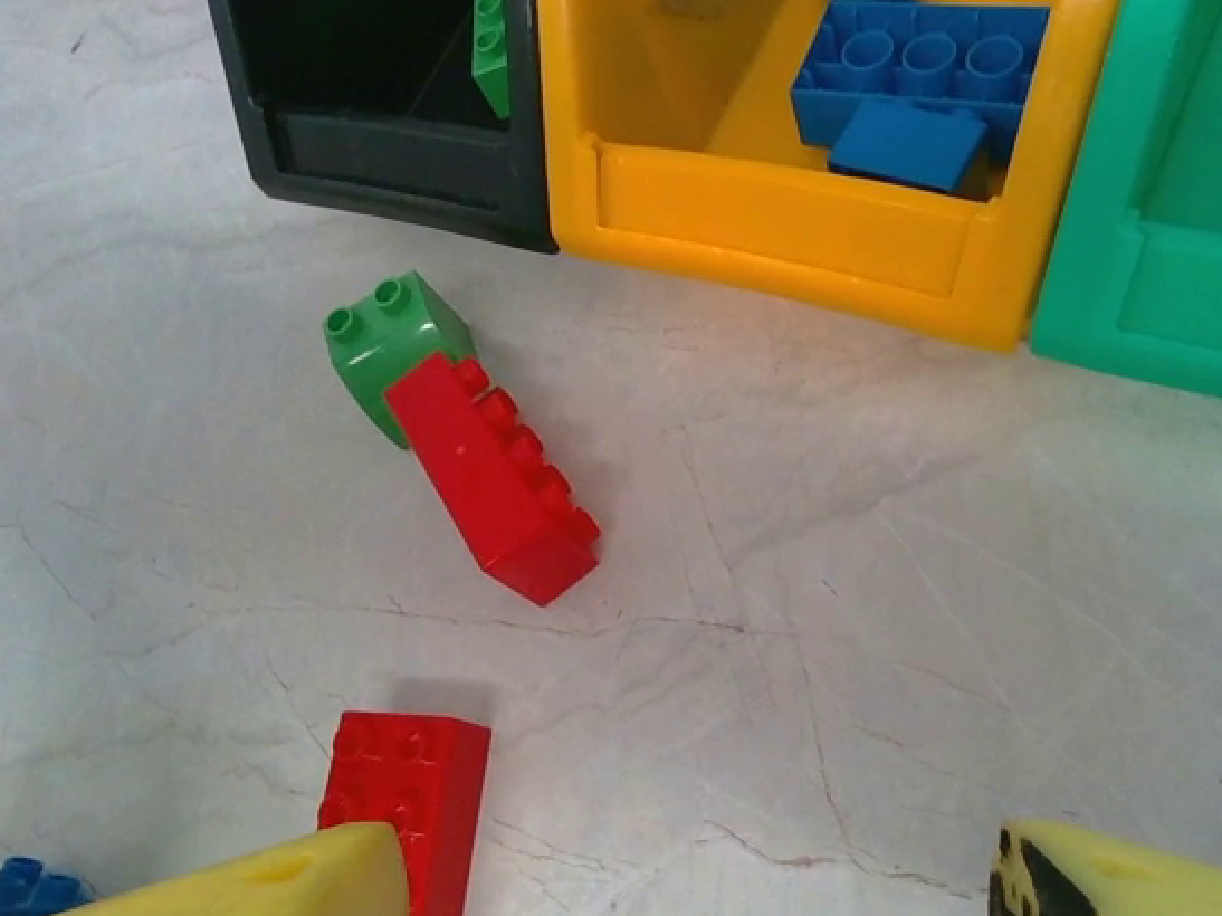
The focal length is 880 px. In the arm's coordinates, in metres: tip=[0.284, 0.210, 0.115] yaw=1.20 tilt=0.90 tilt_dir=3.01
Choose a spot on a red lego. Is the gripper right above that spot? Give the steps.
Red lego: pixel (517, 517)
Spot straight below the gripper: (834, 890)
Error right in the picture: about -0.062 m
Error up in the picture: about 0.080 m
Picture right, in the arm's axes = (cos(yaw), sin(yaw)) = (cos(1.20), sin(1.20)) = (0.362, 0.932)
Picture up, in the arm's axes = (-sin(yaw), cos(yaw)) = (-0.932, 0.362)
Move = error right * picture right + error up * picture up = -0.062 * (0.362, 0.932) + 0.080 * (-0.932, 0.362) = (-0.097, -0.029) m
New position = tip + move = (0.284, 0.210) + (-0.097, -0.029) = (0.187, 0.181) m
Distance to move = sqrt((-0.097)^2 + (-0.029)^2) = 0.101 m
Lined up (within 0.02 m)? 0.101 >= 0.02, so no
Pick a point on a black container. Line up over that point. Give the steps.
Black container: pixel (313, 103)
Spot straight below the gripper: (834, 890)
Error right in the picture: about -0.143 m
Error up in the picture: about 0.234 m
Picture right, in the arm's axes = (cos(yaw), sin(yaw)) = (cos(1.20), sin(1.20)) = (0.362, 0.932)
Picture up, in the arm's axes = (-sin(yaw), cos(yaw)) = (-0.932, 0.362)
Move = error right * picture right + error up * picture up = -0.143 * (0.362, 0.932) + 0.234 * (-0.932, 0.362) = (-0.270, -0.049) m
New position = tip + move = (0.284, 0.210) + (-0.270, -0.049) = (0.014, 0.161) m
Distance to move = sqrt((-0.270)^2 + (-0.049)^2) = 0.274 m
Lined up before the move (within 0.02 m)? 0.274 >= 0.02, so no
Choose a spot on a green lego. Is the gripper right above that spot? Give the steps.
Green lego: pixel (403, 322)
Spot straight below the gripper: (834, 890)
Error right in the picture: about -0.102 m
Error up in the picture: about 0.144 m
Picture right, in the arm's axes = (cos(yaw), sin(yaw)) = (cos(1.20), sin(1.20)) = (0.362, 0.932)
Picture up, in the arm's axes = (-sin(yaw), cos(yaw)) = (-0.932, 0.362)
Move = error right * picture right + error up * picture up = -0.102 * (0.362, 0.932) + 0.144 * (-0.932, 0.362) = (-0.171, -0.043) m
New position = tip + move = (0.284, 0.210) + (-0.171, -0.043) = (0.113, 0.167) m
Distance to move = sqrt((-0.171)^2 + (-0.043)^2) = 0.176 m
Lined up (within 0.02 m)? 0.176 >= 0.02, so no
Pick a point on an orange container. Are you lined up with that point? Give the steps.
Orange container: pixel (680, 164)
Spot straight below the gripper: (834, 890)
Error right in the picture: about -0.017 m
Error up in the picture: about 0.156 m
Picture right, in the arm's axes = (cos(yaw), sin(yaw)) = (cos(1.20), sin(1.20)) = (0.362, 0.932)
Picture up, in the arm's axes = (-sin(yaw), cos(yaw)) = (-0.932, 0.362)
Move = error right * picture right + error up * picture up = -0.017 * (0.362, 0.932) + 0.156 * (-0.932, 0.362) = (-0.152, 0.041) m
New position = tip + move = (0.284, 0.210) + (-0.152, 0.041) = (0.132, 0.251) m
Distance to move = sqrt((-0.152)^2 + 0.041^2) = 0.157 m
Lined up (within 0.02 m)? 0.157 >= 0.02, so no
